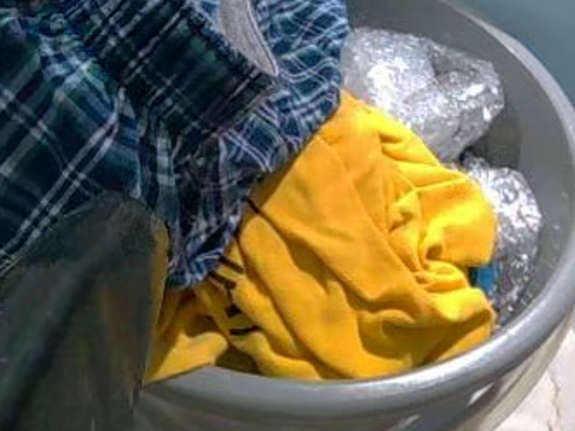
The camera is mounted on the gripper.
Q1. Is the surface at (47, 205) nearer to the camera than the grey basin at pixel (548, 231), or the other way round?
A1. the surface at (47, 205)

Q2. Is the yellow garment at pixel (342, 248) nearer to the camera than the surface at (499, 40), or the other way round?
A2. the yellow garment at pixel (342, 248)

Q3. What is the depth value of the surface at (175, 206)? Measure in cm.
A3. 25.5 cm

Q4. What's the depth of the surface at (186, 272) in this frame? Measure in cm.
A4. 27.5 cm

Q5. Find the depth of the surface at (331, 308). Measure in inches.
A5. 12.5 in

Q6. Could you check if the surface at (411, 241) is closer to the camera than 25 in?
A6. yes

